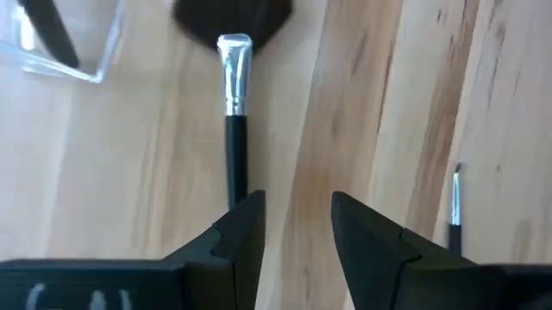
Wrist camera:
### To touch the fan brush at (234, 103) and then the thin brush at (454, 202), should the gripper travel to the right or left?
right

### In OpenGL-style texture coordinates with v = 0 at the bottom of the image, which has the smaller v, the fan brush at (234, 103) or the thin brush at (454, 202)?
the thin brush

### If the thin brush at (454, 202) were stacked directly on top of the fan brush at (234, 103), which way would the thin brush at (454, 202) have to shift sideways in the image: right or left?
left

